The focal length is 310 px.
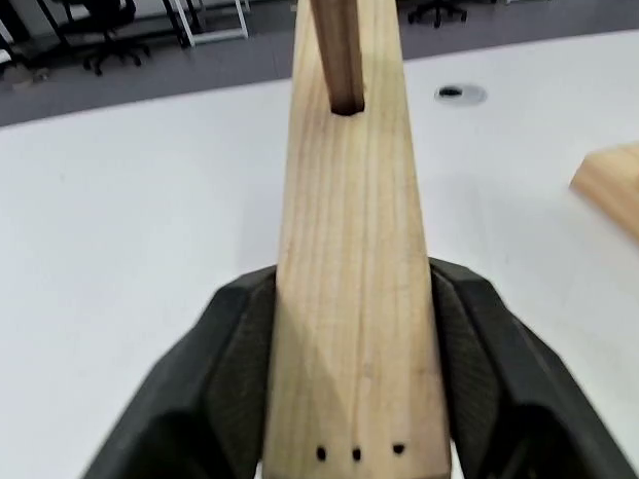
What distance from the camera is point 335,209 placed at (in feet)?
0.303

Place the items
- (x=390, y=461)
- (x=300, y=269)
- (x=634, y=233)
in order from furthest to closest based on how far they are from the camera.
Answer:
(x=634, y=233)
(x=300, y=269)
(x=390, y=461)

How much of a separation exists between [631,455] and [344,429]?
0.144 meters

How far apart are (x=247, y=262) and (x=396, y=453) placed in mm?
175

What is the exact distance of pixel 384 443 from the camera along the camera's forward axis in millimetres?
63

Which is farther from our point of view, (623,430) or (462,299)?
(623,430)

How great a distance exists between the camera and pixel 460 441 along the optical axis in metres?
0.061

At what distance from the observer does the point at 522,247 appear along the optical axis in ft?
0.659

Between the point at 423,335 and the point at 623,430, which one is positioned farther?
the point at 623,430

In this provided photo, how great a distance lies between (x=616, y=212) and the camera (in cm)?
20.5

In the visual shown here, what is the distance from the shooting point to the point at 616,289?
0.171m

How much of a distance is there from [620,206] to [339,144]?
0.737 ft

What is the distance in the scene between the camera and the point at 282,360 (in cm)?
7.4

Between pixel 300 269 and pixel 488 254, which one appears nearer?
pixel 300 269

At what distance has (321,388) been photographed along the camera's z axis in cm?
6.9

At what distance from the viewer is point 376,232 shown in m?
0.087

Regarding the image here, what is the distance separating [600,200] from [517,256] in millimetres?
88

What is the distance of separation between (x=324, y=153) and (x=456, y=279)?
5.7 centimetres

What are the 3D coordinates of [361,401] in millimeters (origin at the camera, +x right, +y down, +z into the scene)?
(9, 36, 67)

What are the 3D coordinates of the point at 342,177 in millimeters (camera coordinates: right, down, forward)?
(7, -19, 97)

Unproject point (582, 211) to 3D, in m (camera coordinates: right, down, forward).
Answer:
(0.192, -0.021, 0.216)

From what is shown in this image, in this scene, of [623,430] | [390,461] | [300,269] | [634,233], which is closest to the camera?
[390,461]

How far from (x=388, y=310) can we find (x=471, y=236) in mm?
165
